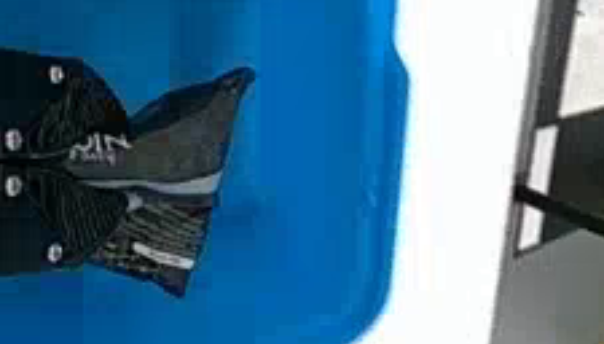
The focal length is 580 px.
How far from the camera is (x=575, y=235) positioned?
2052 mm

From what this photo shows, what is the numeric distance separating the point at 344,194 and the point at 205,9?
0.100m

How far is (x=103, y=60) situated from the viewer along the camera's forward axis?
0.235 m

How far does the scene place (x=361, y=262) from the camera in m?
0.249

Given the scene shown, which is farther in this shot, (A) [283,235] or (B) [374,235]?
(A) [283,235]

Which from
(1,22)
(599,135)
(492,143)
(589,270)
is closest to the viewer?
(1,22)

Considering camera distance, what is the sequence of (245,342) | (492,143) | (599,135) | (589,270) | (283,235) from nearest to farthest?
(245,342) < (283,235) < (492,143) < (599,135) < (589,270)

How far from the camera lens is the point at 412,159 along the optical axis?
1.122ft

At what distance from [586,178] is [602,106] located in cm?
25.8

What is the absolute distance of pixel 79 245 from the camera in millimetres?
181

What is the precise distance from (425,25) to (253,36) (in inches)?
4.16

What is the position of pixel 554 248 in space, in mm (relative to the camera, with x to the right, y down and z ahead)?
(872, 264, 1994)

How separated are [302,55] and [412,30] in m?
0.093

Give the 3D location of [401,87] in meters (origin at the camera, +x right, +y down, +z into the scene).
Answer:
(0.038, -0.033, 0.223)

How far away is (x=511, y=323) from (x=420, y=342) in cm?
175.7

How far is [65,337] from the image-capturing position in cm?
22.7

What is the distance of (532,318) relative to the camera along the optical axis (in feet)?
6.773

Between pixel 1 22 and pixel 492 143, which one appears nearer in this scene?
pixel 1 22

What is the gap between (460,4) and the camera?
0.321m

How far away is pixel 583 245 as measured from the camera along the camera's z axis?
2.107 meters

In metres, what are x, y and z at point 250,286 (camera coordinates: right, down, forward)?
(-0.023, 0.051, 0.262)

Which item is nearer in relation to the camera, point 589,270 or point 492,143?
point 492,143

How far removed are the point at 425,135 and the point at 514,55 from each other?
0.083 m
